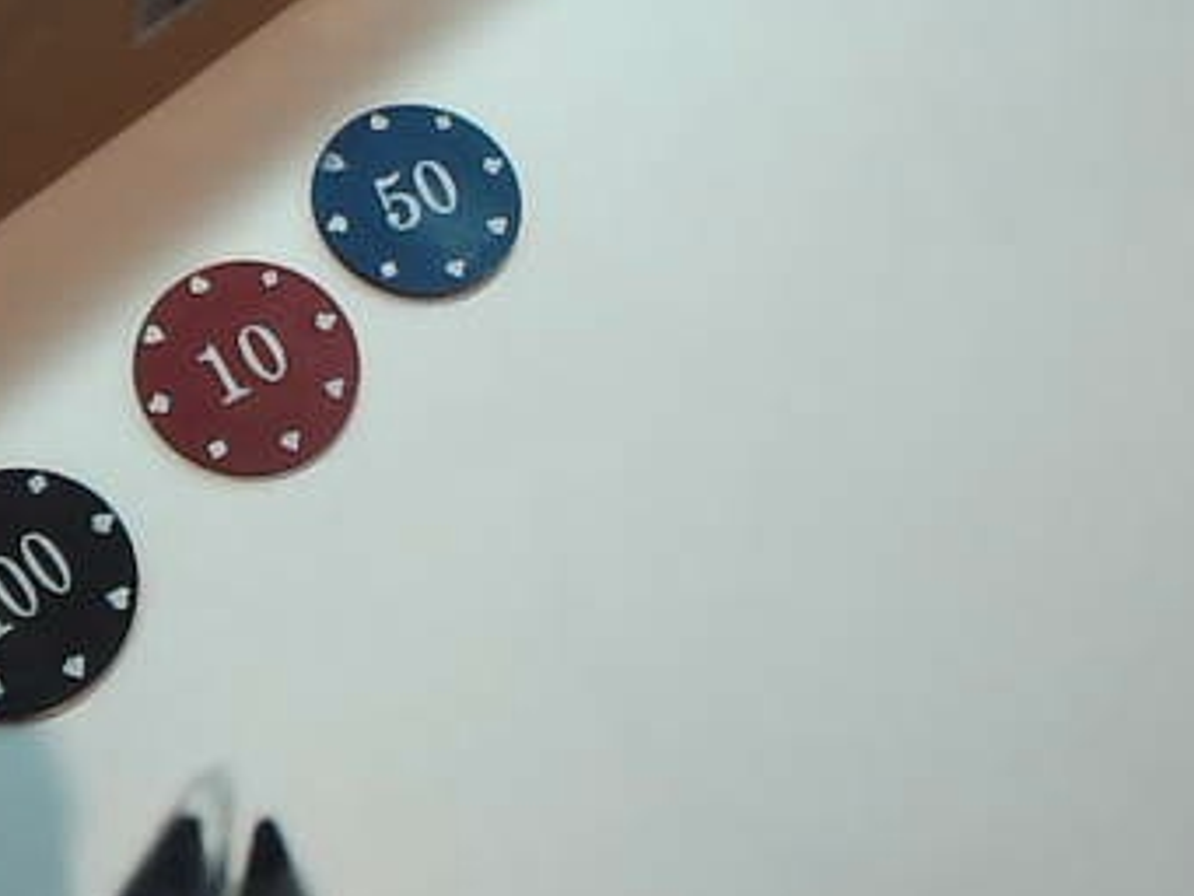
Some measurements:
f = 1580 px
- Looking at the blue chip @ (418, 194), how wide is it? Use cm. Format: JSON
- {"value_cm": 3.8}
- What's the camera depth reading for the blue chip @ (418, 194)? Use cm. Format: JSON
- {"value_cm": 28.9}
